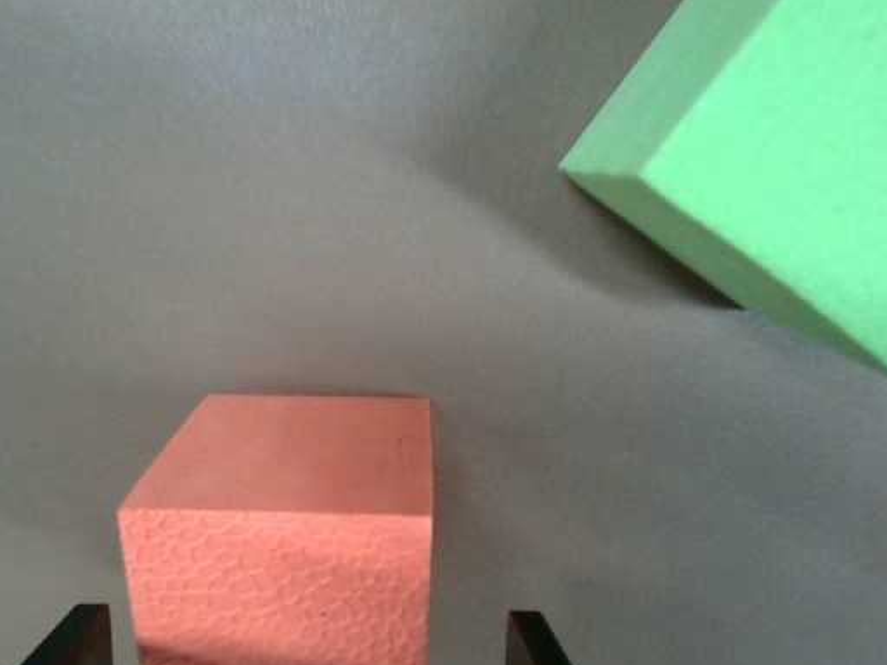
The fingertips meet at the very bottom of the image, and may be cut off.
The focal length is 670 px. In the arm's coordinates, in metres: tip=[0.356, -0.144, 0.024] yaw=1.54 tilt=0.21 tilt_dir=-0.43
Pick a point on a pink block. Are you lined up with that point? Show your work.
Pink block: pixel (274, 530)
Where the gripper would land: (309, 644)
Error right in the picture: about 0.000 m
Error up in the picture: about 0.046 m
Picture right, in the arm's axes = (cos(yaw), sin(yaw)) = (cos(1.54), sin(1.54)) = (0.031, 1.000)
Picture up, in the arm's axes = (-sin(yaw), cos(yaw)) = (-1.000, 0.031)
Move = error right * picture right + error up * picture up = 0.000 * (0.031, 1.000) + 0.046 * (-1.000, 0.031) = (-0.046, 0.001) m
Goal = tip + move = (0.356, -0.144) + (-0.046, 0.001) = (0.310, -0.143) m
Distance to move = sqrt((-0.046)^2 + 0.001^2) = 0.046 m
Lined up (within 0.02 m)? 0.046 >= 0.02, so no
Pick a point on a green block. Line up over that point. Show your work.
Green block: pixel (745, 144)
Where the gripper would land: (309, 644)
Error right in the picture: about 0.074 m
Error up in the picture: about 0.111 m
Picture right, in the arm's axes = (cos(yaw), sin(yaw)) = (cos(1.54), sin(1.54)) = (0.031, 1.000)
Picture up, in the arm's axes = (-sin(yaw), cos(yaw)) = (-1.000, 0.031)
Move = error right * picture right + error up * picture up = 0.074 * (0.031, 1.000) + 0.111 * (-1.000, 0.031) = (-0.109, 0.077) m
Goal = tip + move = (0.356, -0.144) + (-0.109, 0.077) = (0.247, -0.067) m
Distance to move = sqrt((-0.109)^2 + 0.077^2) = 0.133 m
Lined up to begin with (within 0.02 m)? 0.133 >= 0.02, so no
